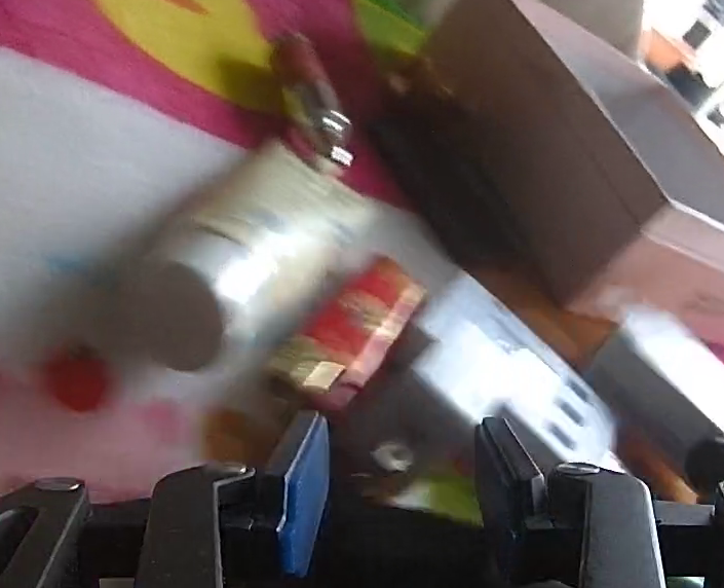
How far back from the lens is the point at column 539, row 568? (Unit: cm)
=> 9.7 centimetres.
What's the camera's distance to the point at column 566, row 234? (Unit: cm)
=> 33.2 centimetres.
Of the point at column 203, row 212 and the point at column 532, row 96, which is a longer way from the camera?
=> The point at column 532, row 96.
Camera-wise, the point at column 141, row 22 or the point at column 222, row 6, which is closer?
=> The point at column 141, row 22.
